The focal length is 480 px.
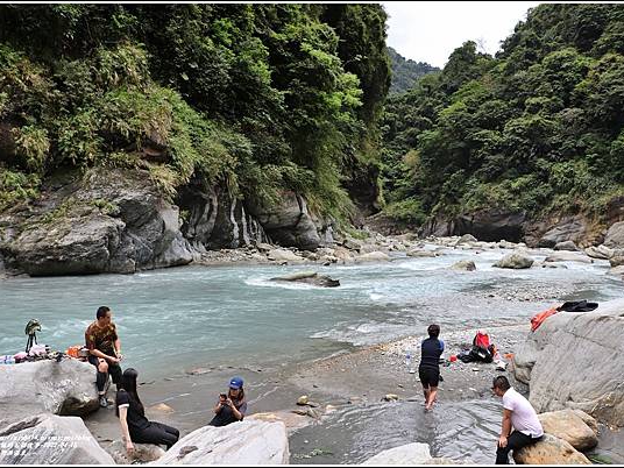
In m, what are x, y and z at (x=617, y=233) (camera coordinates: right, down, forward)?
(19.54, -0.04, 31.13)

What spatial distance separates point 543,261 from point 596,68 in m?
24.8

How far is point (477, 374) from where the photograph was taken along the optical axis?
23.1ft

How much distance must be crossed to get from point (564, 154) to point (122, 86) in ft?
117

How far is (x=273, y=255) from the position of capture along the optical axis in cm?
2080

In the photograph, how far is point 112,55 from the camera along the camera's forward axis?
1700 cm

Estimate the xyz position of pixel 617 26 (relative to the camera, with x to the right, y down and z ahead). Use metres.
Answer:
(24.81, -16.88, 39.53)

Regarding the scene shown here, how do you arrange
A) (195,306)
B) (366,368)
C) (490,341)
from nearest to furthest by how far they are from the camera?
(366,368), (490,341), (195,306)

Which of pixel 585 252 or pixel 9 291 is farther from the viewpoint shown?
pixel 585 252

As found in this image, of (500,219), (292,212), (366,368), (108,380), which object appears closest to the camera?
(108,380)

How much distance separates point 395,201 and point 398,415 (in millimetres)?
53873

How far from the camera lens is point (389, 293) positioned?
45.6ft

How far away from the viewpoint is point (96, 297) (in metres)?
11.6

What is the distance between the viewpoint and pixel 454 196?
48951mm

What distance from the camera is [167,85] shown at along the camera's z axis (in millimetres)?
19863

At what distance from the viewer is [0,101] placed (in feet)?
46.7

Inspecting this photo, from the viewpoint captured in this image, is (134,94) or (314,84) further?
(314,84)

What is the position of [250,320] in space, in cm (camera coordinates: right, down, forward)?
(-128, 182, 1015)

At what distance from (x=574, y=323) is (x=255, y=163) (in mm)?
17668

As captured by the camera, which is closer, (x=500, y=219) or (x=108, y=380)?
(x=108, y=380)

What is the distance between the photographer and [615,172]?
3563 cm

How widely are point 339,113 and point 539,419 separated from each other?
76.1 feet

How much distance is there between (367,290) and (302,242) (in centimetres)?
1004
